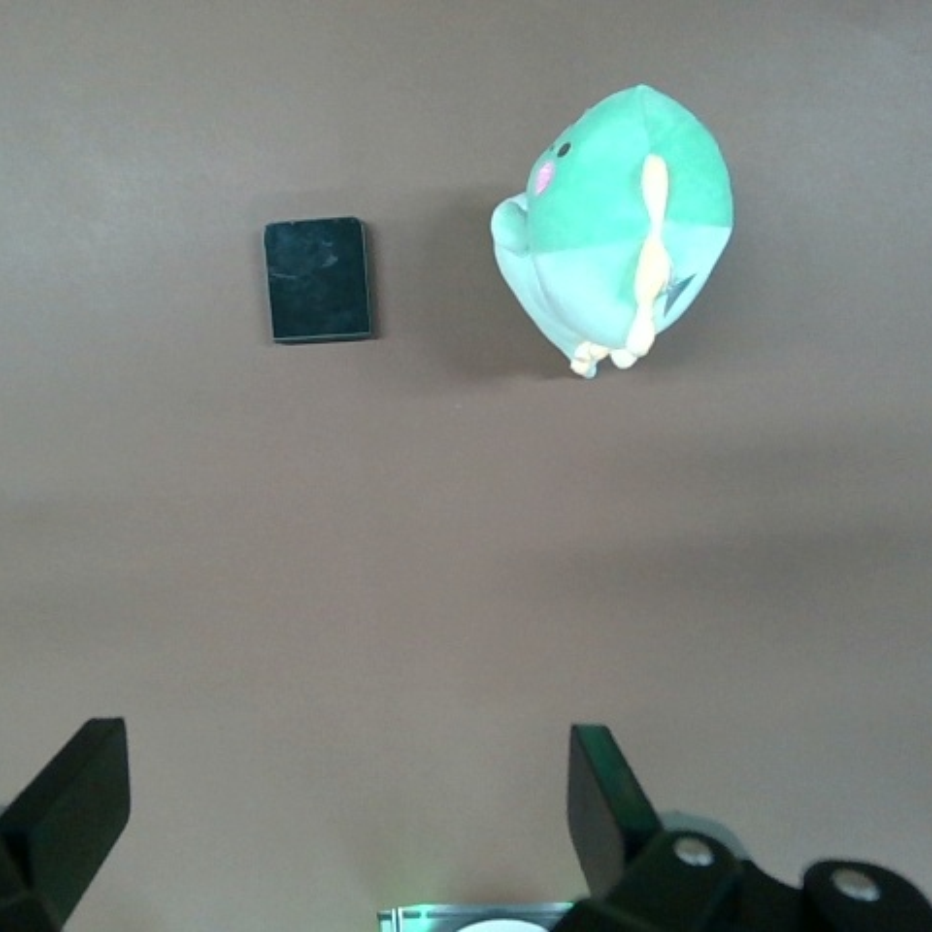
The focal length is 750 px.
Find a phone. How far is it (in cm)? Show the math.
Location: (319, 276)
Edge pixels: (313, 220), (324, 342)
Apparent size = √((324 - 313)² + (342 - 220)²) = 122 px
Actual size ≈ 8.5 cm
Depth = focal length × actual size / apparent size = 750 × 8.5 / 122 = 52.3 cm
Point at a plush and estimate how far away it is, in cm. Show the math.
Location: (618, 214)
Edge pixels: (543, 153), (691, 301)
Apparent size = √((691 - 543)² + (301 - 153)²) = 209 px
Actual size ≈ 10.8 cm
Depth = focal length × actual size / apparent size = 750 × 10.8 / 209 = 38.8 cm
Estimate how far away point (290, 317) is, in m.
0.544
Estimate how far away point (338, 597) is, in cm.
60.0
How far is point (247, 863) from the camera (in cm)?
66.0
